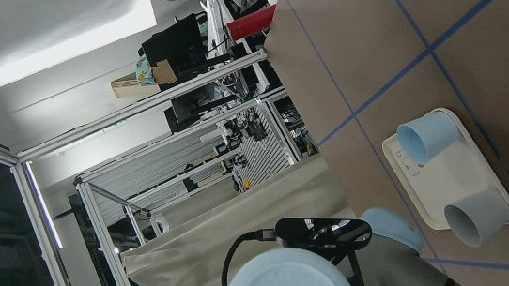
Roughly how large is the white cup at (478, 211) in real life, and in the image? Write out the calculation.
Real span ~ 9.8 cm
Edge pixels: (454, 233), (500, 194)
Apparent span = sqrt((500 - 454)**2 + (233 - 194)**2) = 60 px
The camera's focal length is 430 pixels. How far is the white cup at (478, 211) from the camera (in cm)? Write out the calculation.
Depth = focal length * real span / apparent span = 430 * 9.8 / 60 = 70.2 cm
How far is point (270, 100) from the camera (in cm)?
219.9
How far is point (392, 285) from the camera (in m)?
0.518
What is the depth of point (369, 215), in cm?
61.3
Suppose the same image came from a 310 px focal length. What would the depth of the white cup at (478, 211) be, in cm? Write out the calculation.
Depth = focal length * real span / apparent span = 310 * 9.8 / 60 = 50.6 cm
